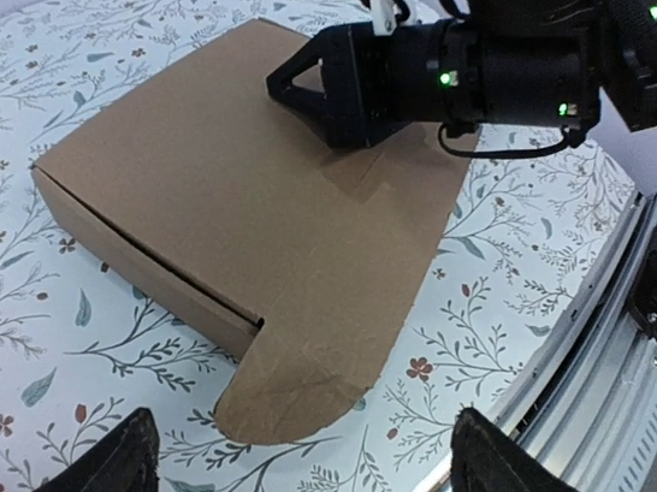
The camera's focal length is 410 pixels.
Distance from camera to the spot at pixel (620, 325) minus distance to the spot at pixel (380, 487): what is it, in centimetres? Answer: by 11.5 cm
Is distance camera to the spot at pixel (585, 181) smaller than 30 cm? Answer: No.
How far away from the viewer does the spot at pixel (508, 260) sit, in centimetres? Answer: I'd say 34.0 cm.
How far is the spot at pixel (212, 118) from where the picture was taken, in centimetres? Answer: It's 25.8 cm away.
